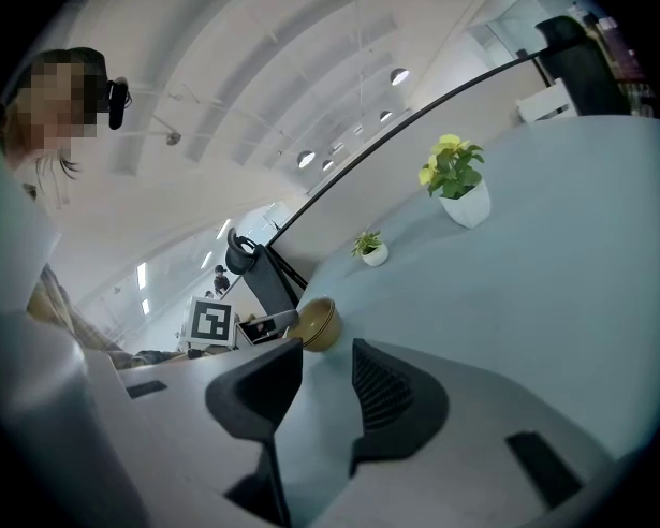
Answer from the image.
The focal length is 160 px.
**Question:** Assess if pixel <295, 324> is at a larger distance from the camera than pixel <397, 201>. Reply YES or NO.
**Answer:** NO

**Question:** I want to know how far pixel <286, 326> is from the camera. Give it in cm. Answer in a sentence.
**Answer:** The camera is 27.0 centimeters from pixel <286, 326>.

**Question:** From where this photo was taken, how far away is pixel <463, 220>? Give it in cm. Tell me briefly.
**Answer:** About 23.8 centimeters from the camera.

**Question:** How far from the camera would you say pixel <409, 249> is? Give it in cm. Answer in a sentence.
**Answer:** Pixel <409, 249> sits about 33.6 centimeters away.

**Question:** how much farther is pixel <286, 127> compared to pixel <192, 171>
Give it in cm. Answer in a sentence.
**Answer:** My estimate is 92.5 centimeters.

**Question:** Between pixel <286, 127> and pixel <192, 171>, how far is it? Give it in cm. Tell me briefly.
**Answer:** Straight line: 257.7 centimeters.

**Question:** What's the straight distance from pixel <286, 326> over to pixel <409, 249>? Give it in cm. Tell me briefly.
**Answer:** roughly 29.8 centimeters

